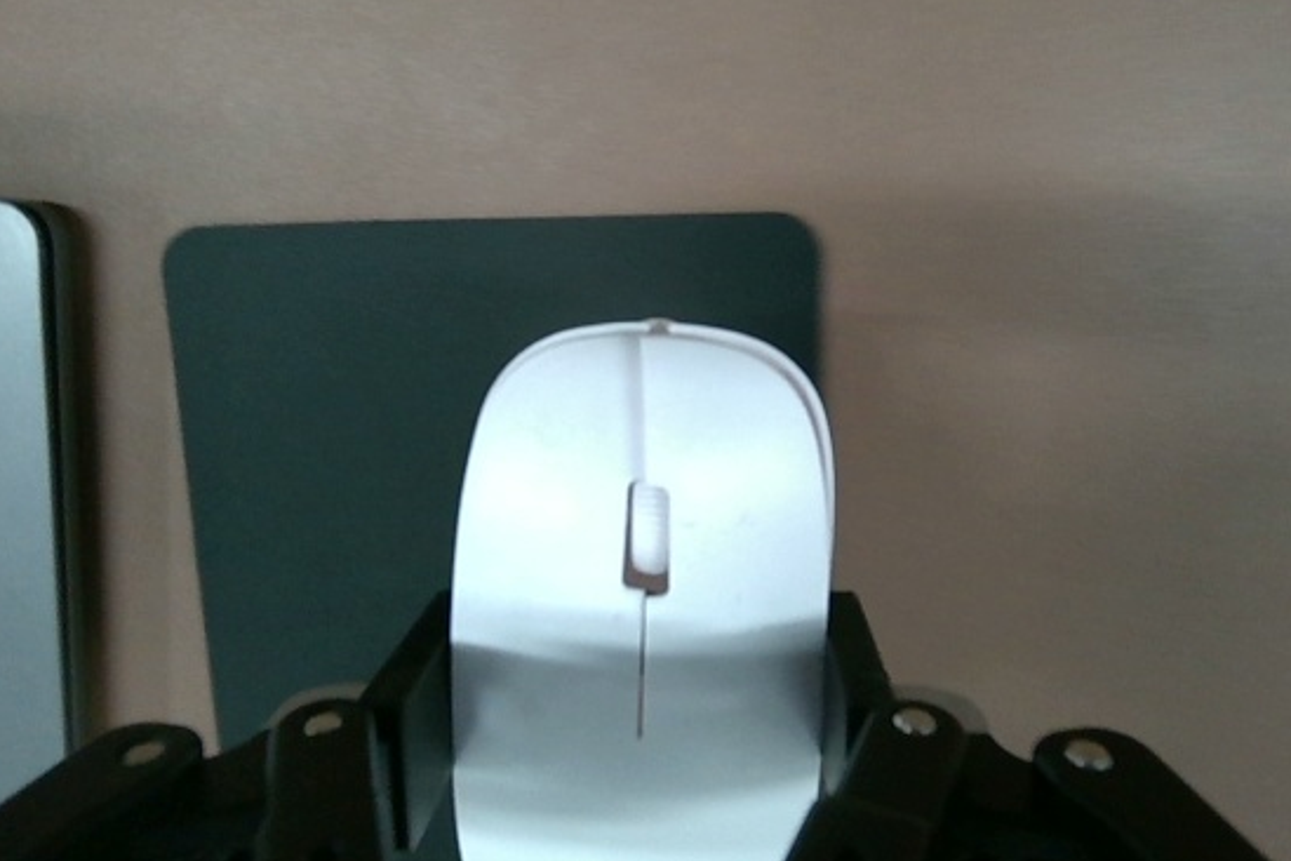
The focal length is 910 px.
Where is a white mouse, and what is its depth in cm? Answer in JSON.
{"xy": [643, 546], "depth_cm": 13.9}
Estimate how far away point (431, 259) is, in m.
0.220
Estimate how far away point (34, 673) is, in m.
0.233
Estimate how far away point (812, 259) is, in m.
0.217
